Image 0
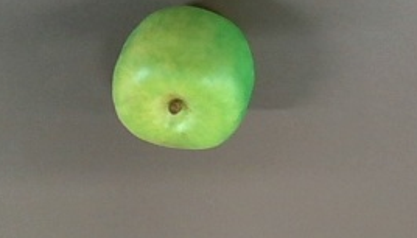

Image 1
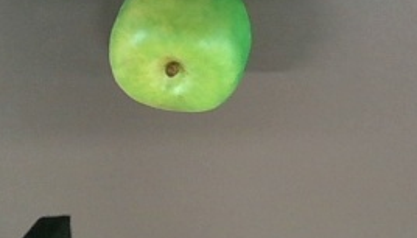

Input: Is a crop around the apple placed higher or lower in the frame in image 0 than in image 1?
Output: Lower.
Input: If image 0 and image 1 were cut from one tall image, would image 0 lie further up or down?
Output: Up.
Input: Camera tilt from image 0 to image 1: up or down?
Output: Down.
